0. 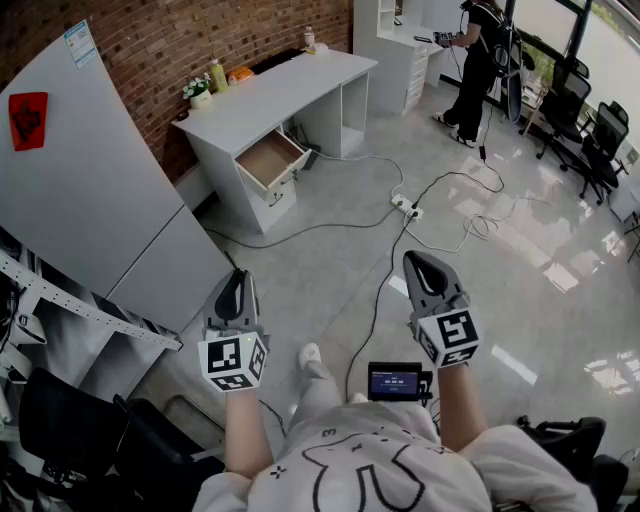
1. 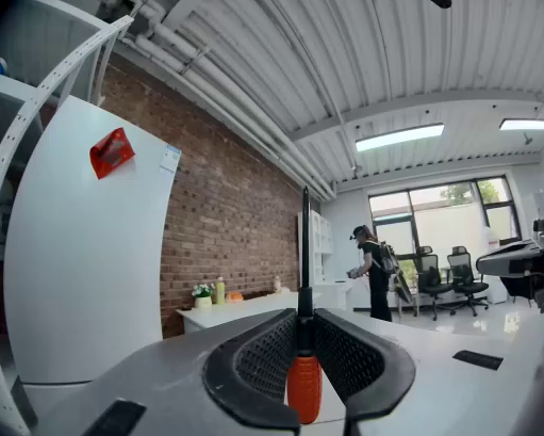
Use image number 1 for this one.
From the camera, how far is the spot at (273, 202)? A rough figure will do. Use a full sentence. Seen from the camera, the spot at (273, 202) lies at a depth of 2.2 m.
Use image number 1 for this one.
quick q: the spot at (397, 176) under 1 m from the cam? no
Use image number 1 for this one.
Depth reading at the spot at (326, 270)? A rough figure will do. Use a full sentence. The spot at (326, 270) appears at a camera distance of 3.1 m.
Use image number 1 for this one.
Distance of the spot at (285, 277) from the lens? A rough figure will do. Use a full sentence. From where the picture was taken, the spot at (285, 277) is about 2.2 m away.
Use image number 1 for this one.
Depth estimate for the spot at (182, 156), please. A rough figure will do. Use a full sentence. Along the camera's viewing axis, the spot at (182, 156) is 1.3 m out.
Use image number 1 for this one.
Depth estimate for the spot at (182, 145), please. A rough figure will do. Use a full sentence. The z-distance from the camera to the spot at (182, 145) is 1.3 m.
